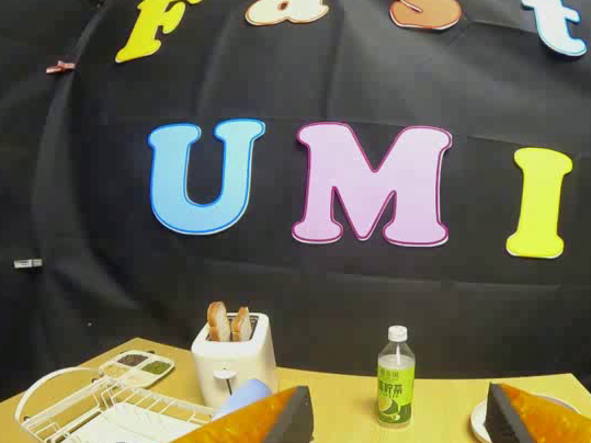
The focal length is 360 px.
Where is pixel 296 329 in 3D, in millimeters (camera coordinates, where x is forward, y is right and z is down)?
(800, -8, 282)

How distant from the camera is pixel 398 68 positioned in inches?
29.77

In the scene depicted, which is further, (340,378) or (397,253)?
(397,253)

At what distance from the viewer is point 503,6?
69.0 centimetres

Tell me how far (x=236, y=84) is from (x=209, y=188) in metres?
0.295

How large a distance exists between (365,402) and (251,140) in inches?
26.57

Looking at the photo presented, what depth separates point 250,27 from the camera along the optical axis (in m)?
0.835

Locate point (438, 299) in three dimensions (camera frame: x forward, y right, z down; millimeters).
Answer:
(733, 310, 201)

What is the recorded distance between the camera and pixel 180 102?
865mm

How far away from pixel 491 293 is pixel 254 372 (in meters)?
0.556

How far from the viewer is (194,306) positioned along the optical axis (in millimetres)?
854

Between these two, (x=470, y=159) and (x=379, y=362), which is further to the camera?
(x=470, y=159)

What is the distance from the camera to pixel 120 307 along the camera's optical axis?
0.911m

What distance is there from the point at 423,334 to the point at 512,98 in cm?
68.9

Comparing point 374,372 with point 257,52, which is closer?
point 374,372

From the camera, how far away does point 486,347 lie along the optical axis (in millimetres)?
712

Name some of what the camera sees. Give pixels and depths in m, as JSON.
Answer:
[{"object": "bottle", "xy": [396, 376], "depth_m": 0.467}]

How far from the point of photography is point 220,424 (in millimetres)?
107
